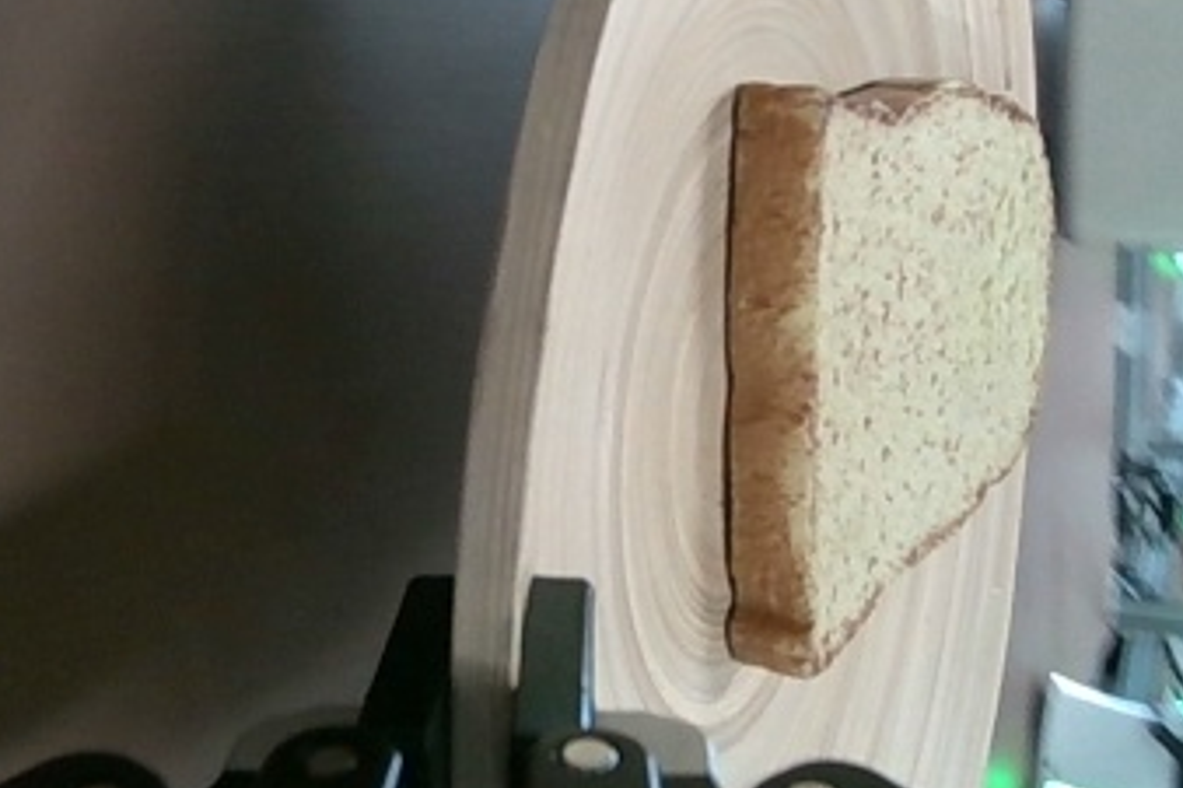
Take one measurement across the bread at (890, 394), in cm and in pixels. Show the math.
Real size ≈ 10.5 cm
Edges: (890, 85), (890, 579)
Size in pixels = 579 - 85 = 494 px
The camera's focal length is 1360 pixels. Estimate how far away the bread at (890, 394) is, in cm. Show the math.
Depth = focal length × real size / size in pixels = 1360 × 10.5 / 494 = 28.9 cm
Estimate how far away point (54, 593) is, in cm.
19.7
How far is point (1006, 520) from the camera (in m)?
0.374
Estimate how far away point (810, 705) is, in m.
0.295
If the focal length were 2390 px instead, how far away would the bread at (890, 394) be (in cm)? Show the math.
Depth = focal length × real size / size in pixels = 2390 × 10.5 / 494 = 50.8 cm
